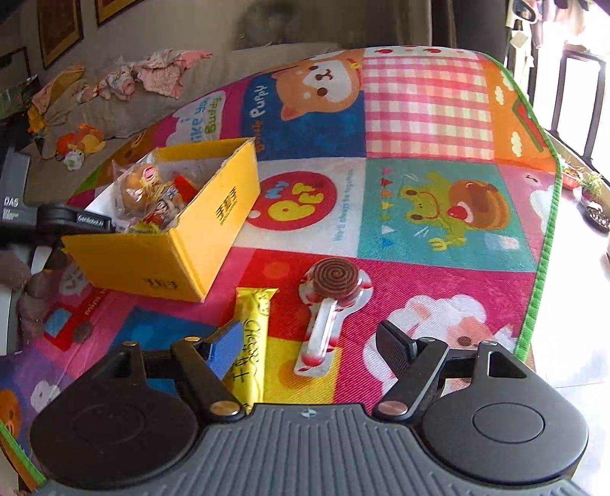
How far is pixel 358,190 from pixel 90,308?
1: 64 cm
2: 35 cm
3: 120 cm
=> 2
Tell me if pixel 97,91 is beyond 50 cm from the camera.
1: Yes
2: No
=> 1
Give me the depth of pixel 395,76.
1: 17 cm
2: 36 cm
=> 2
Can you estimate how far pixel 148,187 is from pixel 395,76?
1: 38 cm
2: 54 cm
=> 1
